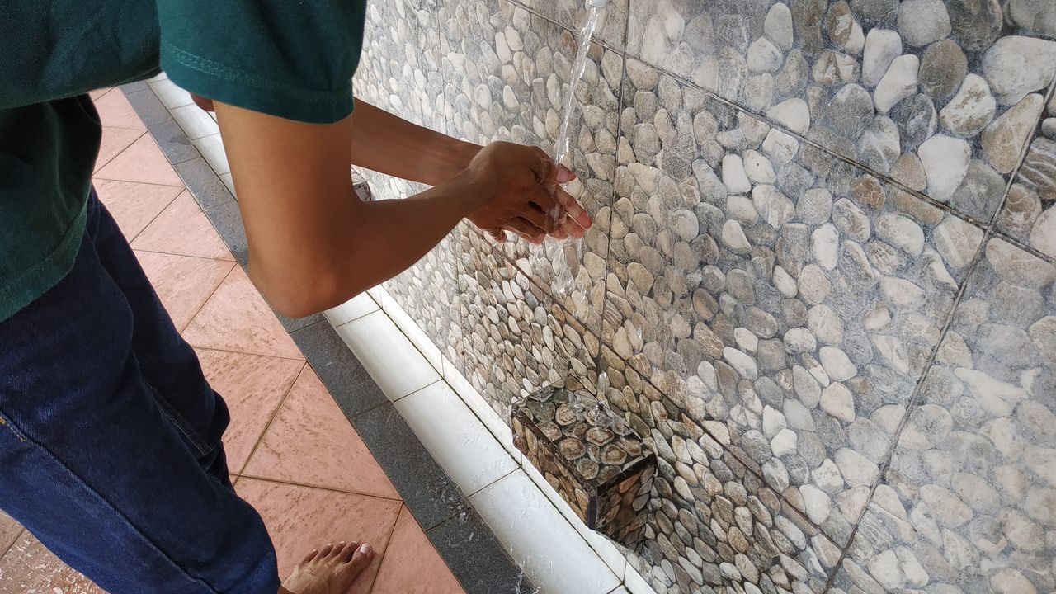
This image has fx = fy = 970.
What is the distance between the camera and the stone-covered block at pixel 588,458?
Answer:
Roughly 1162 mm from the viewpoint.
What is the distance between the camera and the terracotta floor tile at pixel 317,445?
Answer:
Roughly 1580 mm from the viewpoint.
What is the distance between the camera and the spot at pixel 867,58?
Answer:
Roughly 747 mm from the viewpoint.
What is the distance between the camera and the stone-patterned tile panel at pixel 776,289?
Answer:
Roughly 887 mm from the viewpoint.
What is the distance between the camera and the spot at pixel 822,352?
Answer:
Roughly 869 mm from the viewpoint.
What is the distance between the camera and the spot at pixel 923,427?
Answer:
Roughly 814 mm from the viewpoint.
